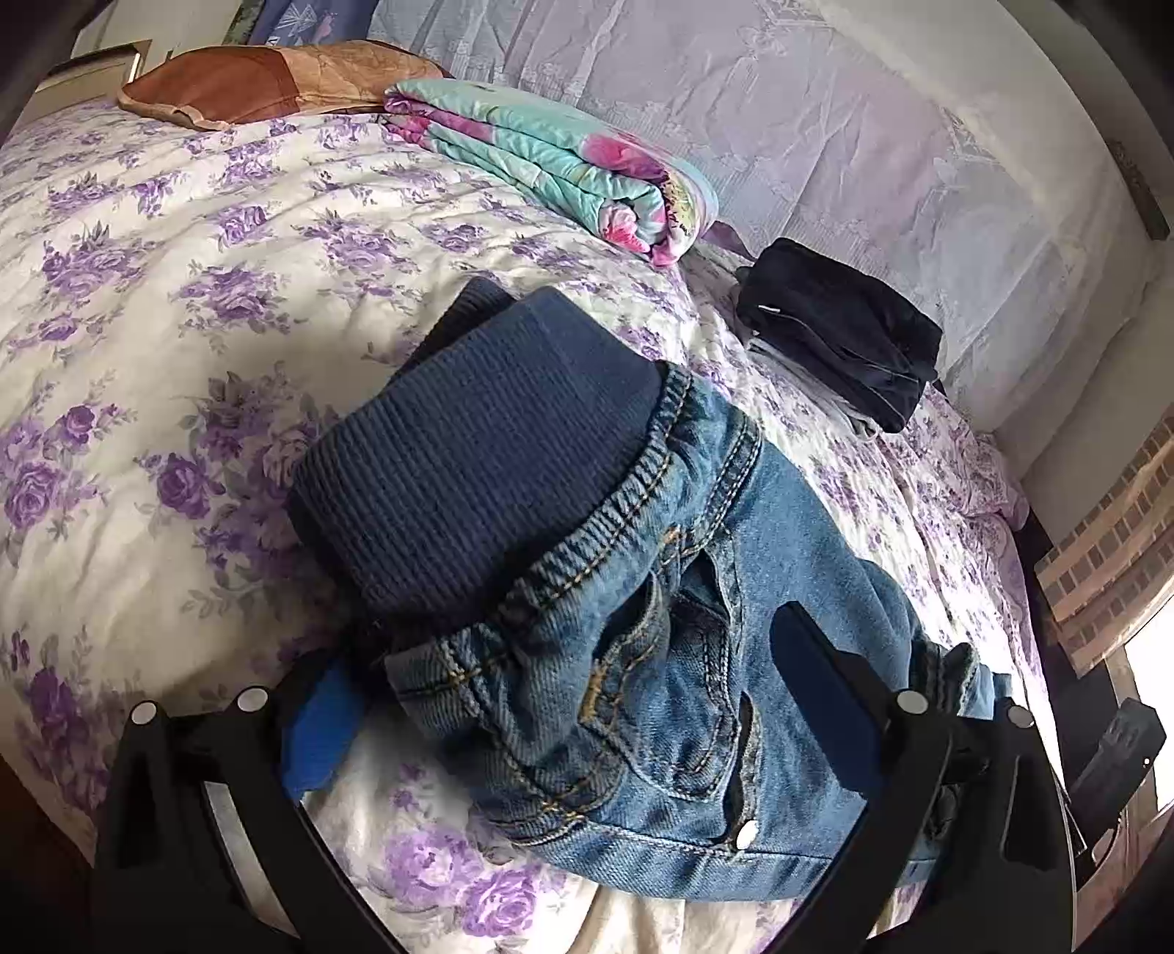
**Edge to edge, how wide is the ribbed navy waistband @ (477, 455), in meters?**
0.040 m wide.

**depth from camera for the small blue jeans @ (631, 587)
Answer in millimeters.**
Around 83 mm.

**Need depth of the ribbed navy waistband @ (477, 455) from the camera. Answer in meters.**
The ribbed navy waistband @ (477, 455) sits about 0.073 m away.

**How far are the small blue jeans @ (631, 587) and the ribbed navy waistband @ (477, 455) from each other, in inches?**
Around 1.5 in.

